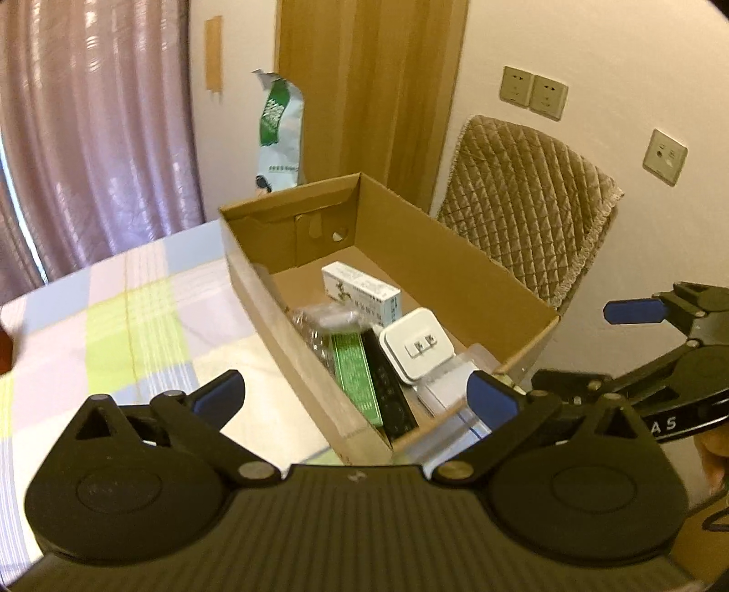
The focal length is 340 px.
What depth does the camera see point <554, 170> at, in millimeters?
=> Roughly 599 millimeters
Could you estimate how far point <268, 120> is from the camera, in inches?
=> Roughly 16.8 inches
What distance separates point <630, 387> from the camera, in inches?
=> Roughly 4.4 inches
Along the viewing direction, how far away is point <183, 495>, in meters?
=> Roughly 0.048 meters
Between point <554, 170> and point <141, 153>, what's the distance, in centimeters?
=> Roughly 137.4 centimeters
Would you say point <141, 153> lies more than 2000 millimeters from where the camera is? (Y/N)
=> N
